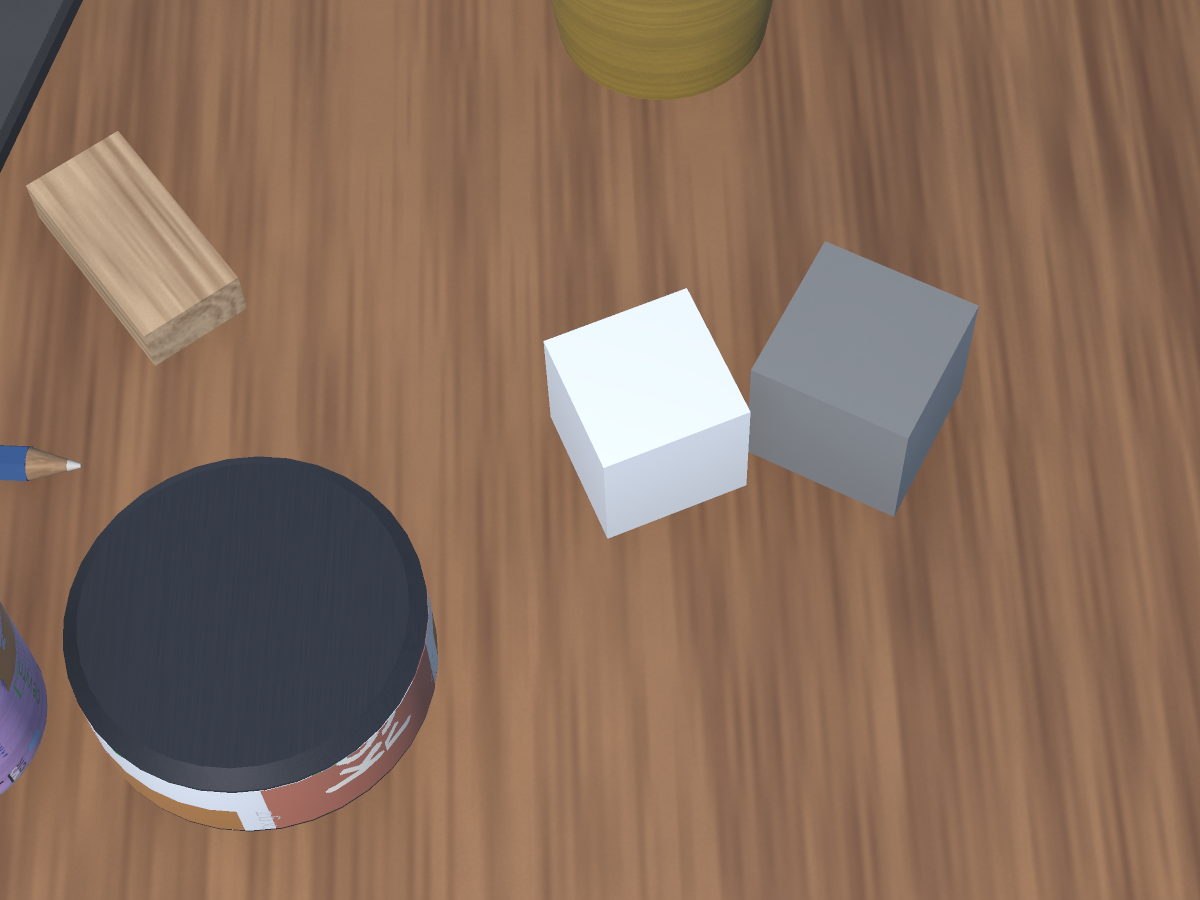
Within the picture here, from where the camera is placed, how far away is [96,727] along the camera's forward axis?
54.3 cm

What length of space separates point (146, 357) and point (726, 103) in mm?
172

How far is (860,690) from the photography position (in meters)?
0.58

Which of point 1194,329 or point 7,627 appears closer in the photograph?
point 7,627

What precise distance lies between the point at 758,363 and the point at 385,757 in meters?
0.13

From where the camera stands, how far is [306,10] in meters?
0.68

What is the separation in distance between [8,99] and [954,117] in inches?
10.21

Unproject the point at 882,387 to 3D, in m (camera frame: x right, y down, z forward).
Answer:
(0.067, -0.015, 0.568)

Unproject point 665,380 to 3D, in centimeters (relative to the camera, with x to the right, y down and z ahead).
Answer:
(1.6, -1.7, 57.4)

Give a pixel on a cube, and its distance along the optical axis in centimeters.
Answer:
(648,412), 57.0 centimeters

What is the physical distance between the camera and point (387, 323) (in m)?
0.63

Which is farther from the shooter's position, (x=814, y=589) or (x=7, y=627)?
(x=814, y=589)

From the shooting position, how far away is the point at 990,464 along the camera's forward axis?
0.60 meters

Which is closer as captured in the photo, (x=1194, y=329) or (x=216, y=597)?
(x=216, y=597)

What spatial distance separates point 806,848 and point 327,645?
121 mm

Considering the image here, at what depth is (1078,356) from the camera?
618mm

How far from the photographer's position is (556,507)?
60.1 centimetres

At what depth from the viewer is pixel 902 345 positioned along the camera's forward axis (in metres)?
0.57
